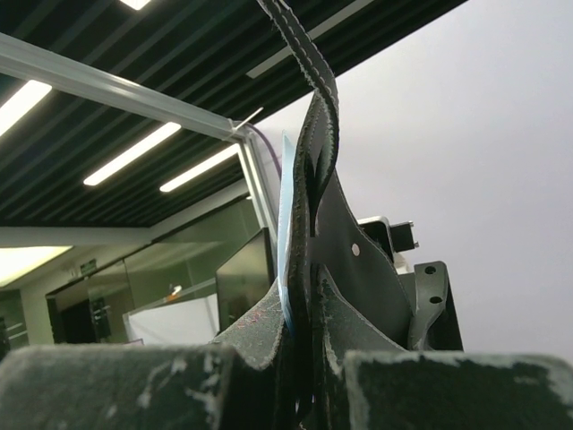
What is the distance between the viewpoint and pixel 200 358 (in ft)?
0.110

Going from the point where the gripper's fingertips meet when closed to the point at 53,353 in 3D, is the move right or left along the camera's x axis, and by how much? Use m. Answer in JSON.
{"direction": "left", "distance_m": 0.028}

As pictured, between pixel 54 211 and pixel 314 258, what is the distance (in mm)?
4132

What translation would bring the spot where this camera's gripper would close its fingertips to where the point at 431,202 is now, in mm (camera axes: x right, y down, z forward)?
(231, -41, 469)

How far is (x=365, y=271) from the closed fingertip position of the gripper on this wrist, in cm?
3.2

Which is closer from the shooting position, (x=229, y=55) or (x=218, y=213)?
(x=229, y=55)

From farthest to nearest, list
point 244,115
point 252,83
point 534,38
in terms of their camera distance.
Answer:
point 244,115
point 252,83
point 534,38

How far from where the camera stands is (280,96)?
2821 millimetres

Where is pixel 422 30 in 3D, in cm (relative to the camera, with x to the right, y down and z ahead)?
(23.0, -31.1, 63.6)

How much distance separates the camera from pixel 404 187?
643mm

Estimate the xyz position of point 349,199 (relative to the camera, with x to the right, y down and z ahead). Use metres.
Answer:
(0.115, -0.028, 0.696)

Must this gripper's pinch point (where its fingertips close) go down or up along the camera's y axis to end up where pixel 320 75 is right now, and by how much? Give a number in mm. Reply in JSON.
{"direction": "up", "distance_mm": 60}

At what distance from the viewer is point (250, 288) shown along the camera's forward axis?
0.670 m

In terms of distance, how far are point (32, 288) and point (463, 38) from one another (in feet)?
18.321

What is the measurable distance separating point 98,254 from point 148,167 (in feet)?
6.024

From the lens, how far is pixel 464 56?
59.7 cm

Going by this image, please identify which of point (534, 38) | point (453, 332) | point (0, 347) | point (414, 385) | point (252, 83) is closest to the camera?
point (414, 385)

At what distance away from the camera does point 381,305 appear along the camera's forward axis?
0.176 metres

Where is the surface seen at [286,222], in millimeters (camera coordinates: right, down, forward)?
(0, 2, 111)

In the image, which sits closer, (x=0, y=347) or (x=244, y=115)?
(x=244, y=115)

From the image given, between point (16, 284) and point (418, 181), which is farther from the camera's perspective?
point (16, 284)

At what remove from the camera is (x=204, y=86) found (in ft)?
8.102

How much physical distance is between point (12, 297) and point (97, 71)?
537.1cm

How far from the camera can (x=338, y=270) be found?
149 millimetres

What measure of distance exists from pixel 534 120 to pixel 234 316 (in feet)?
1.990

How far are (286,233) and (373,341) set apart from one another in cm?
4.3

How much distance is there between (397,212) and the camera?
0.648 meters
